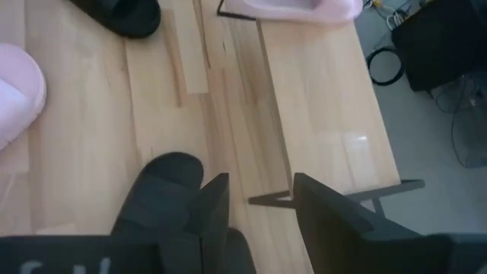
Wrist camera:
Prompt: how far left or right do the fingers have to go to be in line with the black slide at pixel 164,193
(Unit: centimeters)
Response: 11.5 centimeters to the left

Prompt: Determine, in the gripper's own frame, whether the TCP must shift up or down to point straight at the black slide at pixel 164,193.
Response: down

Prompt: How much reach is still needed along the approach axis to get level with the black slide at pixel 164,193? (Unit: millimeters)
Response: 192 millimeters

